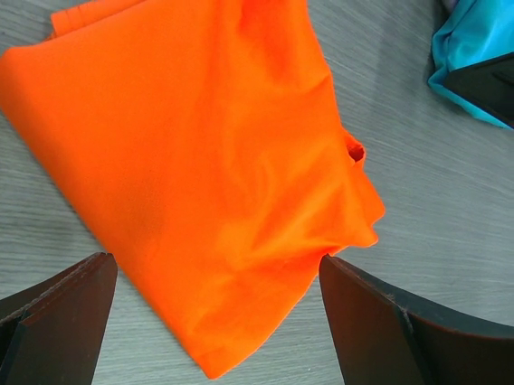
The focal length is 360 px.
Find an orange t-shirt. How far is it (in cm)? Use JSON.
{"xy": [181, 117], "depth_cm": 20.5}
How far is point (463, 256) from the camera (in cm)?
46.7
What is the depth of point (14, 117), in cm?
17.3
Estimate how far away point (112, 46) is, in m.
0.184
